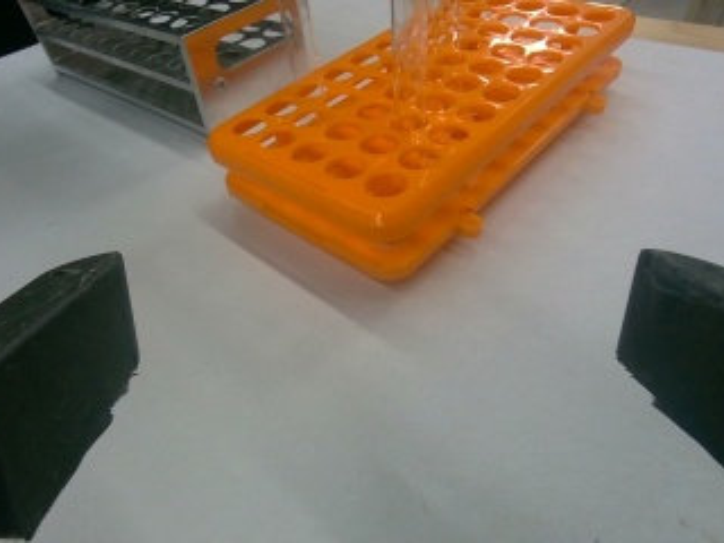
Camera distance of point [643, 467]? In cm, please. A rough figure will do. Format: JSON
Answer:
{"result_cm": 16}
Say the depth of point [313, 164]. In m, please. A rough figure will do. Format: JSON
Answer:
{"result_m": 0.22}
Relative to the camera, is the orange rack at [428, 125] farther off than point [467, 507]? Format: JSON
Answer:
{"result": true}
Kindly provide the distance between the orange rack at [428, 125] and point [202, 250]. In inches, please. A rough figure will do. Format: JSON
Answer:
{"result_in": 5}
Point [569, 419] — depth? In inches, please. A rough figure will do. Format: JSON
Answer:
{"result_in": 7}
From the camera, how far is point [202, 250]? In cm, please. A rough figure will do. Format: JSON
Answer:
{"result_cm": 26}
